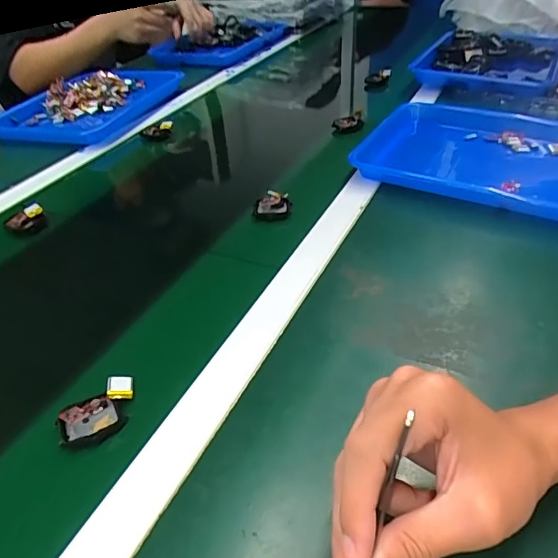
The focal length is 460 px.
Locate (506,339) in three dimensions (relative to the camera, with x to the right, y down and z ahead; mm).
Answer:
(194, 52, 381)

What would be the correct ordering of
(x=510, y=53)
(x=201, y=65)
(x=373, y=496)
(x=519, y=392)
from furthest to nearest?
1. (x=201, y=65)
2. (x=510, y=53)
3. (x=519, y=392)
4. (x=373, y=496)

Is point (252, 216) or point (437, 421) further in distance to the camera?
point (252, 216)

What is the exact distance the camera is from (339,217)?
22.13 inches

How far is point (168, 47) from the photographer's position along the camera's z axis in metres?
1.144

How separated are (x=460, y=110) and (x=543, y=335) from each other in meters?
0.454

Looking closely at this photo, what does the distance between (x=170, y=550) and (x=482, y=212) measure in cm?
46.8

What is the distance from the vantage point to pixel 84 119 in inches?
34.48

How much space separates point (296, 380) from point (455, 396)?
0.167 metres

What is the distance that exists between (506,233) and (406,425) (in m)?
0.387

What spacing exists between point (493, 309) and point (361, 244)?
149mm

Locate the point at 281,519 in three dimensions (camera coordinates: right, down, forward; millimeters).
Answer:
(2, 150, 277)

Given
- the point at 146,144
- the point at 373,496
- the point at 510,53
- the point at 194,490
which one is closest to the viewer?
the point at 373,496

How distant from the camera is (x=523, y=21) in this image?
3.654 ft

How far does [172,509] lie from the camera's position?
0.286 meters

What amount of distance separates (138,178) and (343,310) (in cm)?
105.5

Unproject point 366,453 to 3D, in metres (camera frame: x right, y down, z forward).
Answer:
(0.037, 0.074, 0.190)

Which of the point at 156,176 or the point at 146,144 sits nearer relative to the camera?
the point at 146,144

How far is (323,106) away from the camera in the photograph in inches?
65.98

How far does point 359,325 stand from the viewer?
40.6 centimetres

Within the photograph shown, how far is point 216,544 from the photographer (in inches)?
10.61

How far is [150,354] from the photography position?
401 millimetres
